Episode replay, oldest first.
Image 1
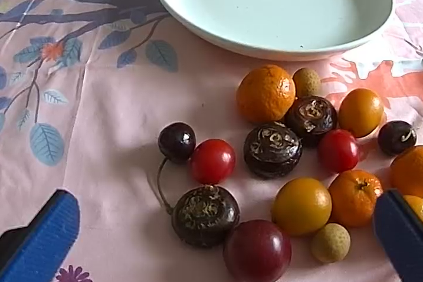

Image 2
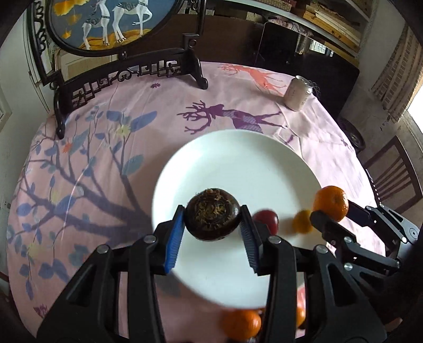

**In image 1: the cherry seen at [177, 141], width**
roughly 2.6 centimetres

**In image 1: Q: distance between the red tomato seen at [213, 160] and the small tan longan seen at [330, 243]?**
I get 9.1 centimetres.

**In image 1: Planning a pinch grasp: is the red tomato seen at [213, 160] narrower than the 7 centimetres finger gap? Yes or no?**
yes

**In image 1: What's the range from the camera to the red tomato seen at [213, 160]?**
I'd estimate 23.2 centimetres.

